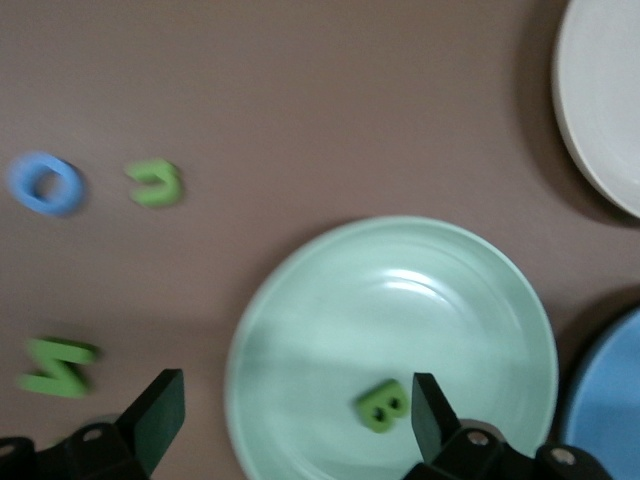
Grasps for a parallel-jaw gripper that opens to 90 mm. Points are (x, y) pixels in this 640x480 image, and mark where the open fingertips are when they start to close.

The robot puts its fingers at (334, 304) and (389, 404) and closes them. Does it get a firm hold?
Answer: No

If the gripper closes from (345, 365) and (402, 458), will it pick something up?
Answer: Yes

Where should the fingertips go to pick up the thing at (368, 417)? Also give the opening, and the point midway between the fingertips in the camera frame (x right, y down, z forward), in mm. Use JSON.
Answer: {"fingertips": [[320, 403], [435, 411]], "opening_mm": 75, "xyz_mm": [35, 102, 241]}

